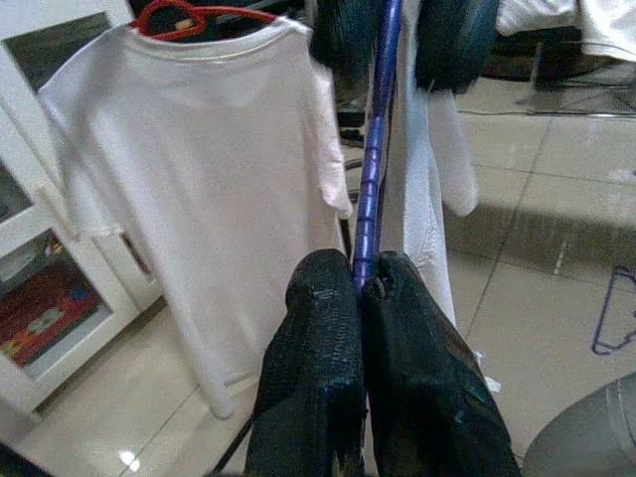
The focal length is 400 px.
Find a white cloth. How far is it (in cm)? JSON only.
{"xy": [206, 143], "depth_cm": 56.1}
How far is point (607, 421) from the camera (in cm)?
33.4
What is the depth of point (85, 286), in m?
1.113
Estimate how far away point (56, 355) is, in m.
1.048
